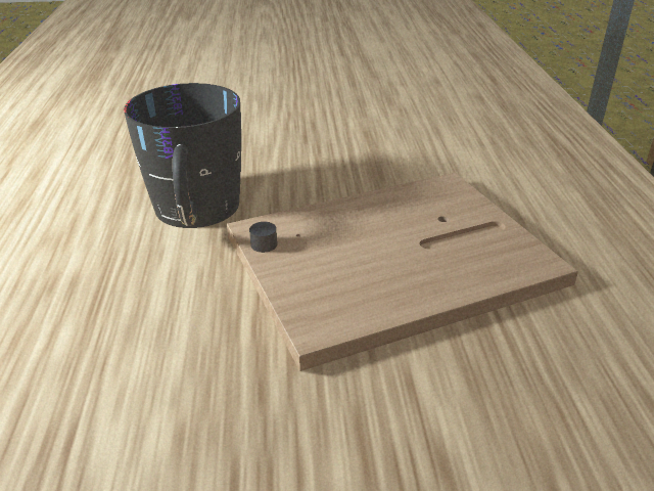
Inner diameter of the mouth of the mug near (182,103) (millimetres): 87
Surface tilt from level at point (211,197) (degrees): 83
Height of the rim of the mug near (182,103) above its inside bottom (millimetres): 85
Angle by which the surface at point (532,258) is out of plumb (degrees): 90
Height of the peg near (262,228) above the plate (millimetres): 15
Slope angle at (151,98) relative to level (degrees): 88
